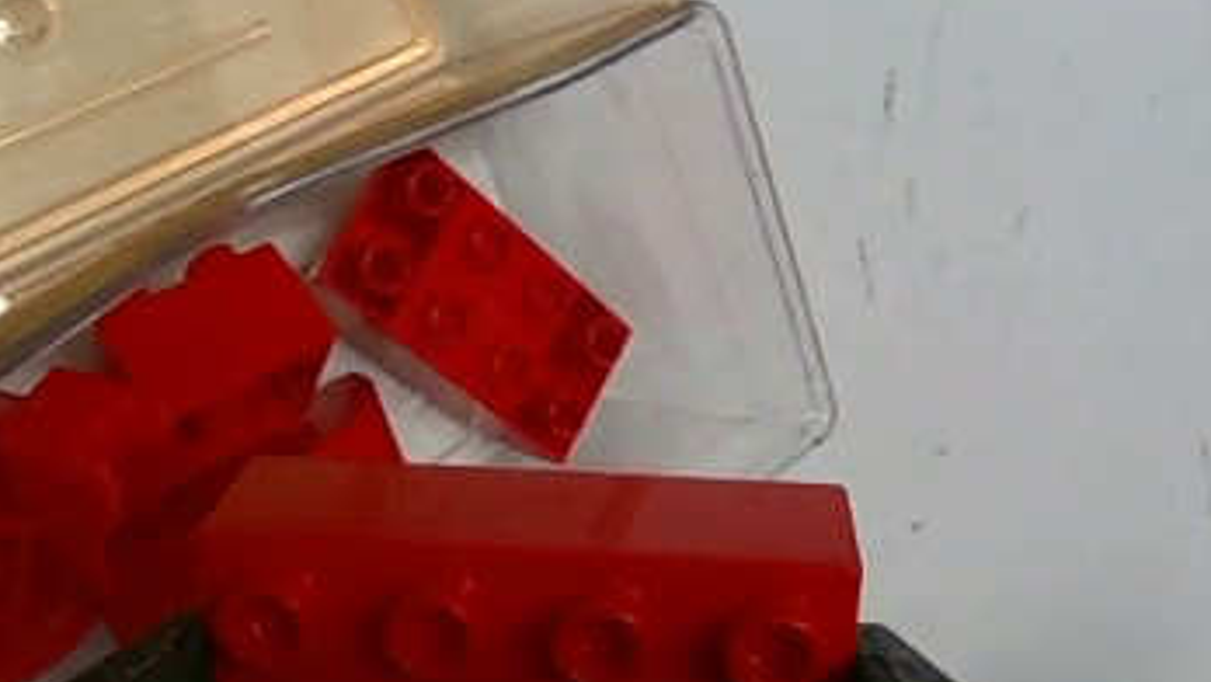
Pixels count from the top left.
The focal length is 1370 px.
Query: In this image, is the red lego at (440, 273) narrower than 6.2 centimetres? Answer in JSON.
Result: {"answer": true}
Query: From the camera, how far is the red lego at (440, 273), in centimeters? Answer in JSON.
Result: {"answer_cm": 24.2}
